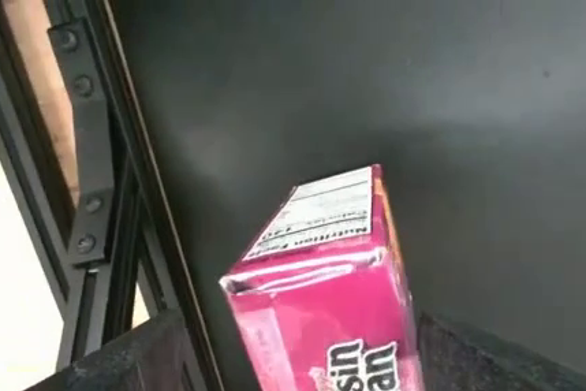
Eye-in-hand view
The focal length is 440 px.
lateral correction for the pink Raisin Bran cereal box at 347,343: Right.
